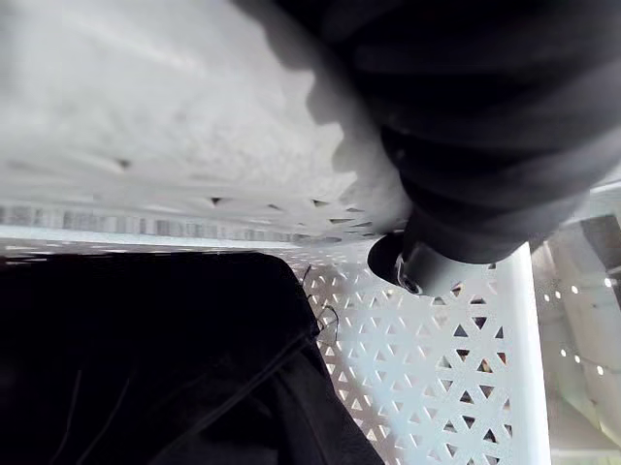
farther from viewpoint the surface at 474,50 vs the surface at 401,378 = surface at 401,378
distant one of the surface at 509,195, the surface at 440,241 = surface at 440,241
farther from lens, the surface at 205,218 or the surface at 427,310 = surface at 427,310
